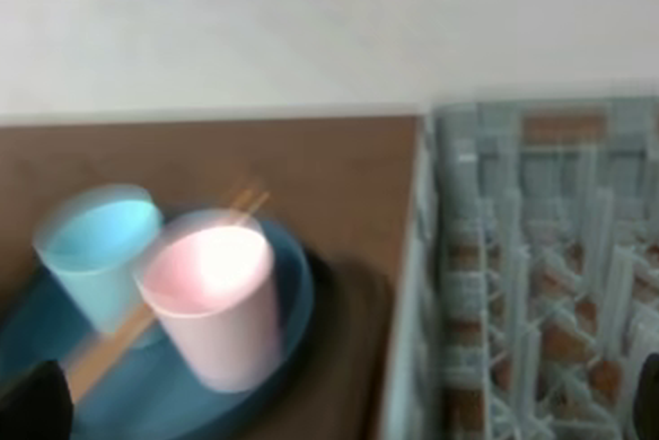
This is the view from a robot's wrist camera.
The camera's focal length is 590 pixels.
If the pale-pink cup at pixel (207, 286) started tipping sideways toward the light-blue cup at pixel (96, 234), which side of the pale-pink cup at pixel (207, 286), left or right as the camera sees it, would need a brace?
left
In this photo, which edge of the pale-pink cup at pixel (207, 286) faces toward the light-blue cup at pixel (96, 234): right or left?
left
With pixel x increasing to the right, is the image centre's x minus the dark-blue plate at pixel (151, 417)'s x-coordinate positive or negative?
positive
If the image were flipped top to bottom before planning, on which side, right or left, would the dark-blue plate at pixel (151, 417) appear?
left
